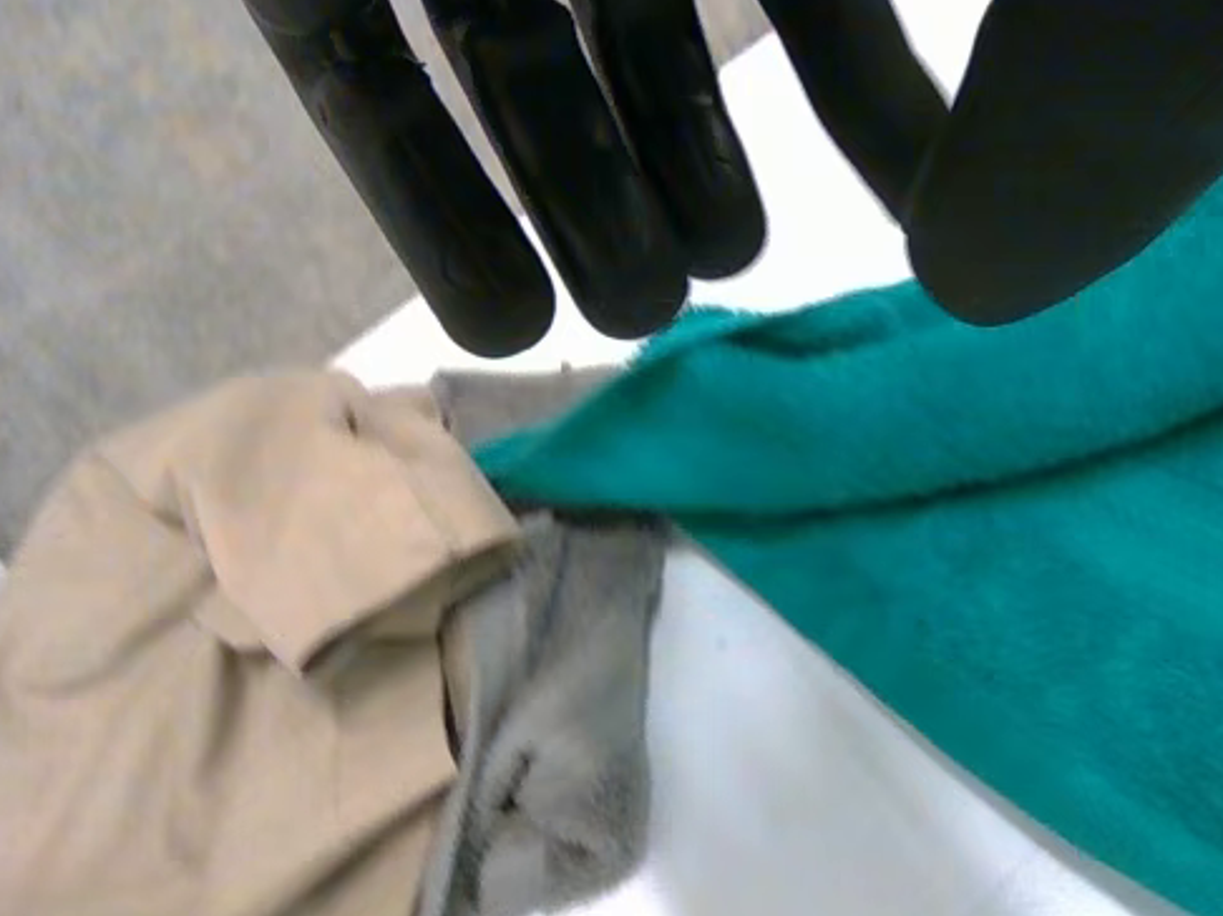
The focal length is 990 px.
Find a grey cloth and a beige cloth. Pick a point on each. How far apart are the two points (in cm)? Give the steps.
Grey cloth: pixel (547, 653), depth: about 30.5 cm
Beige cloth: pixel (202, 753), depth: about 30.1 cm
Difference across the image: about 11.0 cm
Depth difference = 30.5 - 30.1 = 0.4 cm
Total distance = sqrt(difference across the image^2 + depth difference^2) = sqrt(11.0^2 + 0.4^2) = 11.0 cm
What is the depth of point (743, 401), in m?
0.326
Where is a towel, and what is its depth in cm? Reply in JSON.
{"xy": [1191, 544], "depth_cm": 27.0}
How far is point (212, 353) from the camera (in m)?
0.628
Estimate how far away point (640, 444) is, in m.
0.343
